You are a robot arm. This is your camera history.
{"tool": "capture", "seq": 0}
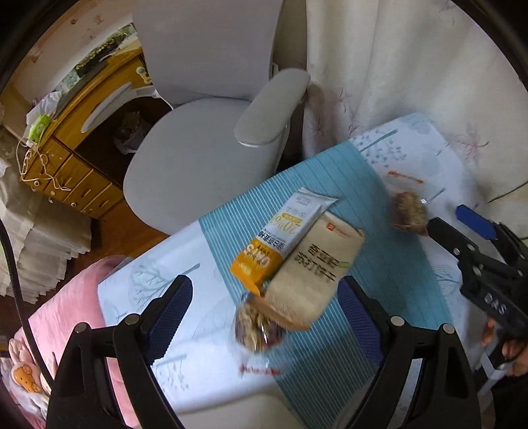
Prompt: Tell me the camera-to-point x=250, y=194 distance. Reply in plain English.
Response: Measured from the camera, point x=250, y=194 is 24.6 cm away.

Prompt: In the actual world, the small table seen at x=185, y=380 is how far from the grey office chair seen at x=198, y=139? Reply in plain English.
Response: The direct distance between the small table seen at x=185, y=380 and the grey office chair seen at x=198, y=139 works out to 56.5 cm.

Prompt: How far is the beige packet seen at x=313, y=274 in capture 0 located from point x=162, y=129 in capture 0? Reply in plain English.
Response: distance from the beige packet seen at x=313, y=274 in capture 0 to point x=162, y=129 in capture 0 is roughly 65.4 cm

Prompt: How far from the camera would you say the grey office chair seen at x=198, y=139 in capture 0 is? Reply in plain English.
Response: From the lens, the grey office chair seen at x=198, y=139 in capture 0 is about 53.0 cm away.

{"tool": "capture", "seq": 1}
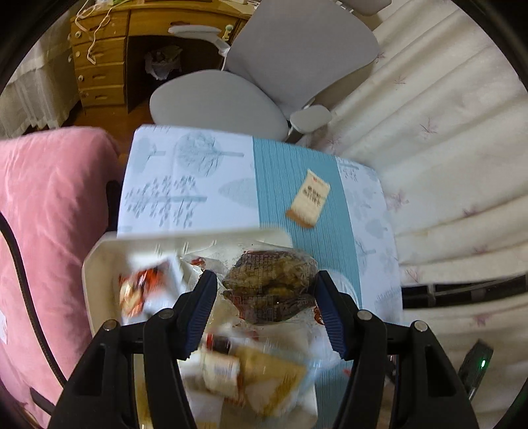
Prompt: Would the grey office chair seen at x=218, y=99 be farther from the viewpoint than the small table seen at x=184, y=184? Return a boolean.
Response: true

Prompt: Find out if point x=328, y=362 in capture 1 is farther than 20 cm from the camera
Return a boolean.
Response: true

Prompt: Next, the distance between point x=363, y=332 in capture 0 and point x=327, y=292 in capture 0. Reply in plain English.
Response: Straight-line distance, point x=363, y=332 in capture 0 to point x=327, y=292 in capture 0: 11.0 cm.

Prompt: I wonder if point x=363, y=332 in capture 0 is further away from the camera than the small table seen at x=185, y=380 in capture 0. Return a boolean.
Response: false

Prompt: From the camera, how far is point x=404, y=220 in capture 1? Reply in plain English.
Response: The distance from the camera to point x=404, y=220 in capture 1 is 48.6 cm.

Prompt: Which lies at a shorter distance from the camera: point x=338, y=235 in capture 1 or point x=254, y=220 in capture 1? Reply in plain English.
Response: Between point x=338, y=235 in capture 1 and point x=254, y=220 in capture 1, the one more in the foreground is point x=254, y=220 in capture 1.

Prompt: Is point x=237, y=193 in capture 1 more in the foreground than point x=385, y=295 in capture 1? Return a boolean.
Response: true

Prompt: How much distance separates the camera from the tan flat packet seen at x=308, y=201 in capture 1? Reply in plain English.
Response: The depth of the tan flat packet seen at x=308, y=201 in capture 1 is 38.4 cm.

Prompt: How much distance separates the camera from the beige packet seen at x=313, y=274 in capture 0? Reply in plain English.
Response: Seen from the camera, the beige packet seen at x=313, y=274 in capture 0 lies at a depth of 18.8 cm.

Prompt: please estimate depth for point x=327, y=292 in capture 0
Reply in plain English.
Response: Point x=327, y=292 in capture 0 sits 18.2 cm from the camera.

